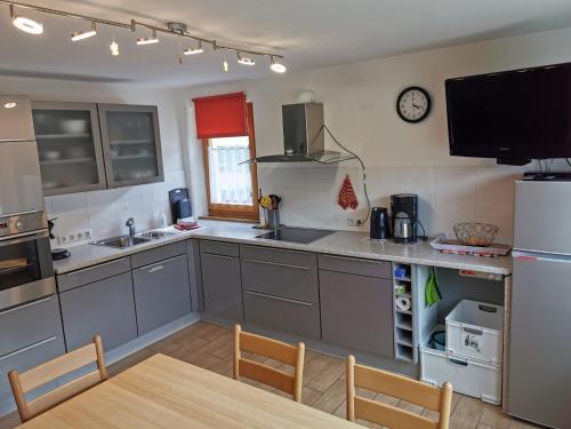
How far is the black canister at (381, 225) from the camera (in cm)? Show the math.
Edge pixels: (380, 206), (380, 239)
True size ~ 24.0 cm
Size in the image = 239 - 206 = 33 px
Focal length ~ 450 px
Depth = focal length * true size / size in the image = 450 * 24.0 / 33 = 327.3 cm
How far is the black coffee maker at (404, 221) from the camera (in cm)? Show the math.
Edge pixels: (403, 193), (405, 242)
True size ~ 34.3 cm
Size in the image = sqrt((405 - 403)**2 + (242 - 193)**2) = 49 px
Depth = focal length * true size / size in the image = 450 * 34.3 / 49 = 315.0 cm
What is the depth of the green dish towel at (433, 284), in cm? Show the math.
Edge pixels: (430, 267), (432, 306)
True size ~ 26.8 cm
Size in the image = sqrt((432 - 430)**2 + (306 - 267)**2) = 39 px
Depth = focal length * true size / size in the image = 450 * 26.8 / 39 = 309.2 cm
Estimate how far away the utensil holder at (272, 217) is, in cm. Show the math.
Edge pixels: (273, 207), (273, 228)
True size ~ 18.7 cm
Size in the image = 228 - 207 = 21 px
Depth = focal length * true size / size in the image = 450 * 18.7 / 21 = 400.7 cm
